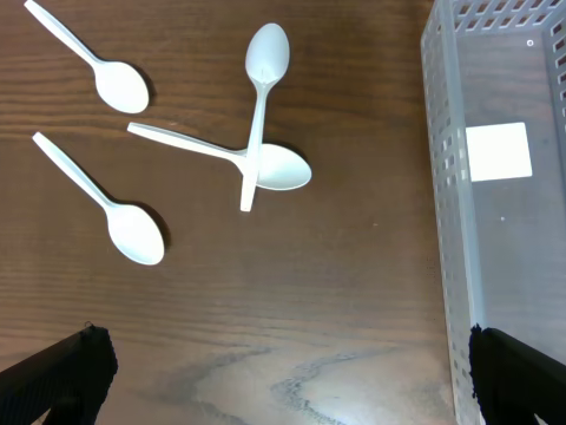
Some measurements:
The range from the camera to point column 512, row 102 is 31.3 centimeters.
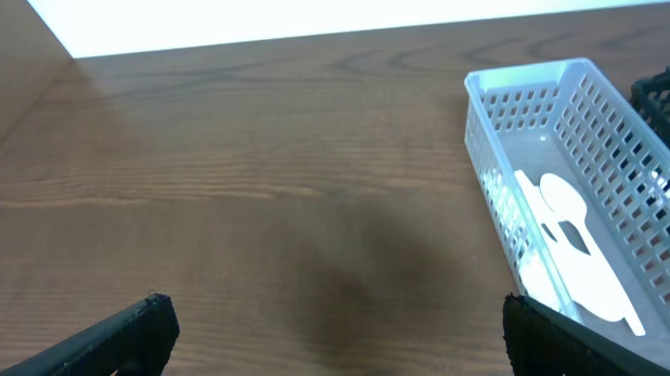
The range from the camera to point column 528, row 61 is 50.2 centimeters.
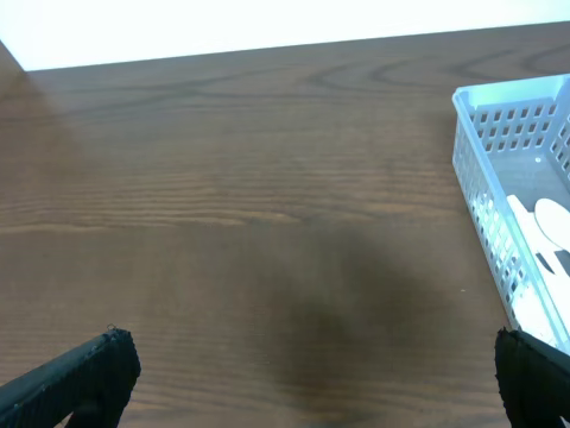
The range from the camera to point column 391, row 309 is 33.0 centimeters.
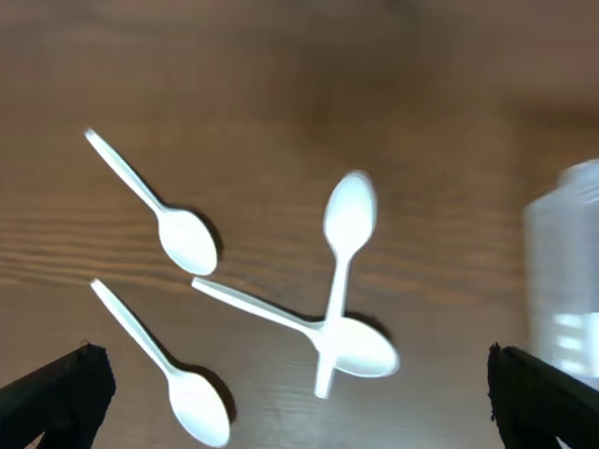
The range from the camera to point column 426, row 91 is 31.3 centimeters.
